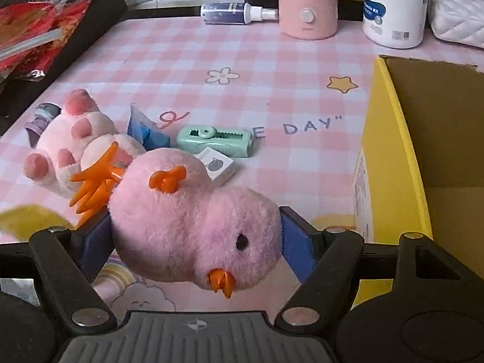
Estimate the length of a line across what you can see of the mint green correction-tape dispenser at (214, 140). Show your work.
Physical span ≈ 7.2 cm
Opposite edges: (176, 137), (253, 144)
Span in the image = √((253 − 176)² + (144 − 137)²) = 77 px
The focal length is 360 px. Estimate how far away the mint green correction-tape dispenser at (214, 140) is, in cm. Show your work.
Depth = focal length × physical span / span in the image = 360 × 7.2 / 77 = 33.7 cm
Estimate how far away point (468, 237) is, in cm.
21.1
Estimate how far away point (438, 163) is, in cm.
23.7
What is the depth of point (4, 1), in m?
0.71
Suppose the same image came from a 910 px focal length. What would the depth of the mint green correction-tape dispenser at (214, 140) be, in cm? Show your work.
Depth = focal length × physical span / span in the image = 910 × 7.2 / 77 = 85.1 cm
